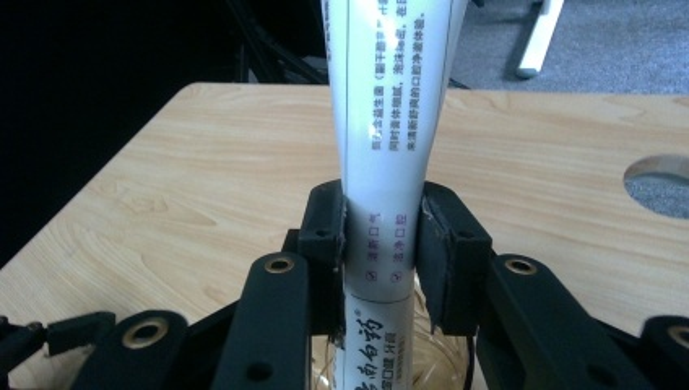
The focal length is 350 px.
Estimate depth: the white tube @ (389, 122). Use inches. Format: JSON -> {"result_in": 3.2}
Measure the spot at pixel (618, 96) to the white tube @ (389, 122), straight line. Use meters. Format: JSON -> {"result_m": 0.282}
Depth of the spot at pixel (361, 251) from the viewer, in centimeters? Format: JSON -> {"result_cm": 9.1}
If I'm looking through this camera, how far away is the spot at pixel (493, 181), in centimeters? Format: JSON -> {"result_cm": 25.7}
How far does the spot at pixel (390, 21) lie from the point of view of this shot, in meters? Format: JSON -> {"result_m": 0.073}
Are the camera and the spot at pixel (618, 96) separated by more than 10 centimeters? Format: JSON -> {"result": true}
